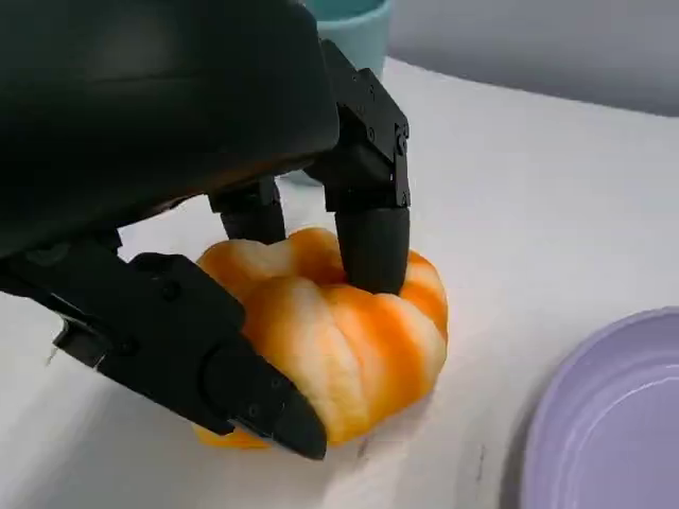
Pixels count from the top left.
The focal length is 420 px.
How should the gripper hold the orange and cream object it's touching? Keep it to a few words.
Gently, without squeezing hard
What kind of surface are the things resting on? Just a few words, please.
A plain white tabletop
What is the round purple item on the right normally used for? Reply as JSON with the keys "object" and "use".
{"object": "plate", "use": "serving or holding food"}
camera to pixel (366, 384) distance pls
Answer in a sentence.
The distance between the lens and pixel (366, 384) is 12.7 cm.
